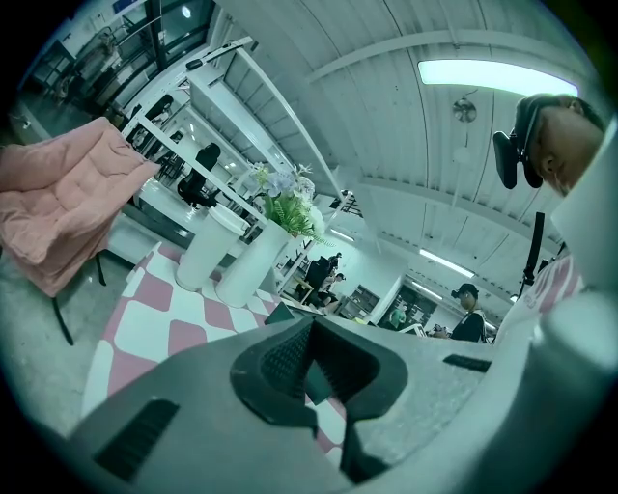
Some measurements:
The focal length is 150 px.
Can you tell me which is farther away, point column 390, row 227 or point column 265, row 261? point column 390, row 227
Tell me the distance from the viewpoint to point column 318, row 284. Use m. 2.39
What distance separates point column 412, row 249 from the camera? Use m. 3.41
